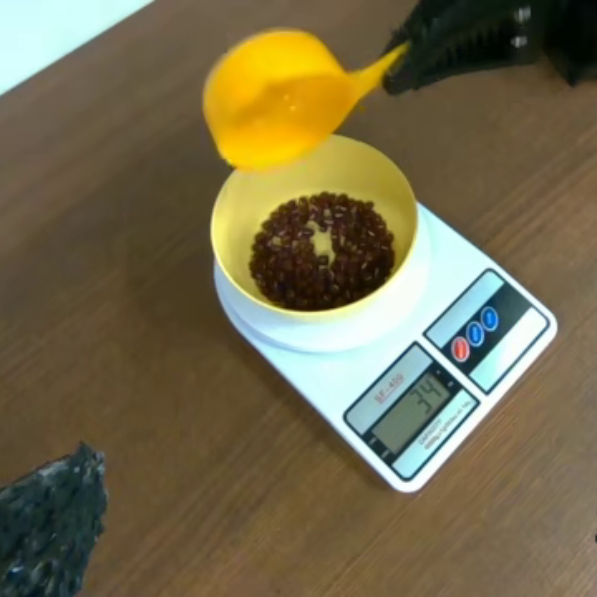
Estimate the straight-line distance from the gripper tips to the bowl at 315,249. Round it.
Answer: roughly 26 cm
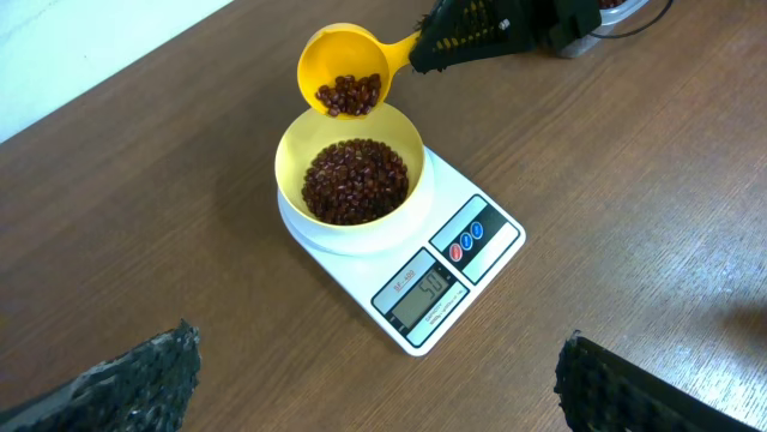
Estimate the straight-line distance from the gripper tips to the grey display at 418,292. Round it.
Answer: roughly 24 cm
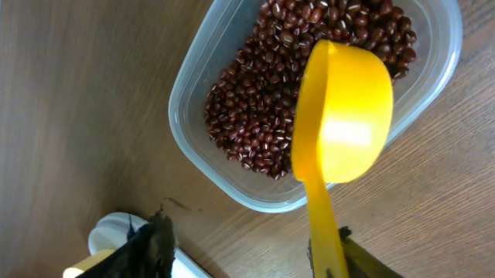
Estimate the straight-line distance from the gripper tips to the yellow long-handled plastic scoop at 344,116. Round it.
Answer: roughly 6 cm
